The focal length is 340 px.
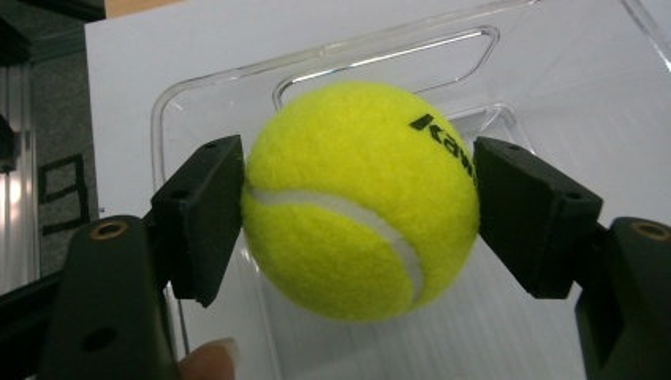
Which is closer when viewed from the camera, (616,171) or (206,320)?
(206,320)

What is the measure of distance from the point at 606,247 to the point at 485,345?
0.096 metres

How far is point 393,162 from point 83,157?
3.504 ft

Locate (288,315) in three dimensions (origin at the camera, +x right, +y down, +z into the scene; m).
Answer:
(-0.021, 0.056, 0.152)

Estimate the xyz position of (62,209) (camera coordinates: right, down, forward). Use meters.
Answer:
(-0.680, 0.049, 0.847)

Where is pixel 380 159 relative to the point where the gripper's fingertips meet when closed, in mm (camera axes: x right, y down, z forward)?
(4, -1, -43)

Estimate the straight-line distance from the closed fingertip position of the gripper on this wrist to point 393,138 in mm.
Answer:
42

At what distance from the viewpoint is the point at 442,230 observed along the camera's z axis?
68 millimetres

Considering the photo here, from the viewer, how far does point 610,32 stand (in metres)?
0.197

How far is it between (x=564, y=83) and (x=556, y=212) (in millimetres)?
154

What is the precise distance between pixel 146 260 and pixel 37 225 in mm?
1028

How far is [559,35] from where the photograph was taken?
19.7cm

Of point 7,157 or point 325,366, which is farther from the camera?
point 7,157

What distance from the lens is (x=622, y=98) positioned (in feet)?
0.604

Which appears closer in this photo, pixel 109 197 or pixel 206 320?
pixel 206 320

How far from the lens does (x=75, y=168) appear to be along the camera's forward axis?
34.73 inches

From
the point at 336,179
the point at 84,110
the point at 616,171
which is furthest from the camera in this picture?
the point at 84,110

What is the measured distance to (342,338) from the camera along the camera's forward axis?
0.488ft

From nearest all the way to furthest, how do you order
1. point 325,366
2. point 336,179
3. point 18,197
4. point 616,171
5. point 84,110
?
point 336,179 → point 325,366 → point 616,171 → point 18,197 → point 84,110

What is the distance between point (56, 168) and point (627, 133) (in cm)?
112.7

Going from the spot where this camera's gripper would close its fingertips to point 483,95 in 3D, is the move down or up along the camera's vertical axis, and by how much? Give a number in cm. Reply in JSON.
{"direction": "up", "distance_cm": 4.7}

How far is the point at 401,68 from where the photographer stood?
0.193 metres

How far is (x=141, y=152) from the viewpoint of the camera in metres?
0.182

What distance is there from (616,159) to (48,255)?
3.479 feet

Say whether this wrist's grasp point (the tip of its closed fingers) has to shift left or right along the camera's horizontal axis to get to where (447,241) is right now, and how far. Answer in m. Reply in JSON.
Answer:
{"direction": "right", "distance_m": 0.018}

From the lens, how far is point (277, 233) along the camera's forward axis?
7.0 cm

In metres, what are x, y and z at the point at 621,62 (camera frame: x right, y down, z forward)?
(0.160, -0.072, 0.191)
